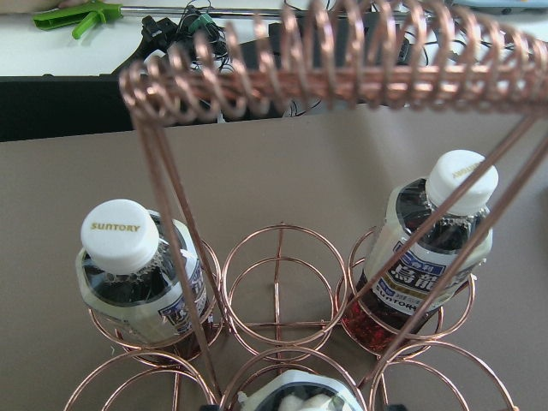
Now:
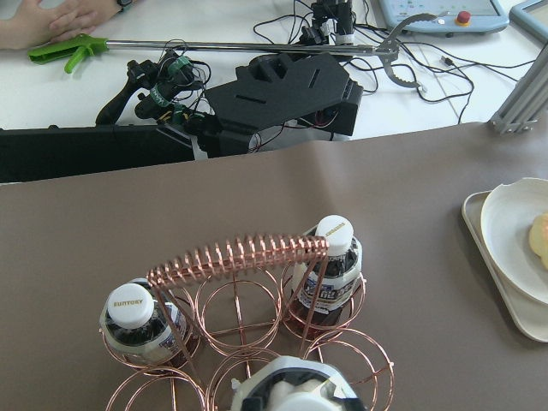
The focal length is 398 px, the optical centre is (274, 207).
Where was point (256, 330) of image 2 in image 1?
[299, 330]
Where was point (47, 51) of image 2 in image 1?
[54, 16]
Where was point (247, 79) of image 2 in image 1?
hidden
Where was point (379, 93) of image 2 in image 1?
hidden
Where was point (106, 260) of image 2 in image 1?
hidden
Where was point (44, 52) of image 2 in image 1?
[51, 17]
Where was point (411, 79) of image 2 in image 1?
hidden
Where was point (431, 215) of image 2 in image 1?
[518, 194]
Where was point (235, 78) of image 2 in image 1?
hidden
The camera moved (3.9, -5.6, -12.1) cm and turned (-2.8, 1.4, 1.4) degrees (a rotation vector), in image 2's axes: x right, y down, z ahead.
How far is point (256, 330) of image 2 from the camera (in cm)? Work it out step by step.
Same point in image 1: (299, 330)
Lens distortion: small
Corrected for the turn = (299, 330) rotated by (2.8, -1.4, -1.4) degrees = (292, 308)
Shift in x = 292 - 256 = 36 px
Pixels from centre = 292 - 274 = 18 px
Depth = (focal length * move right - pixels from centre * move ahead) / shift = (398 * 3.9 - 18 * (-12.1)) / 36 = (1552.2 - (-217.8)) / 36 = 1770 / 36 = 49.2 cm
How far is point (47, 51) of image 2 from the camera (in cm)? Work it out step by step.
Same point in image 1: (54, 16)
Lens distortion: small
Corrected for the turn = (54, 16) rotated by (2.8, -1.4, -1.4) degrees = (30, -6)
Shift in y = -6 - 51 = -57 px
Pixels from centre = -6 - 207 = -213 px
Depth = (focal length * move down - pixels from centre * move ahead) / shift = (398 * (-5.6) - (-213) * (-12.1)) / (-57) = (-2228.8 - 2577.3) / (-57) = -4806.1 / (-57) = 84.3 cm
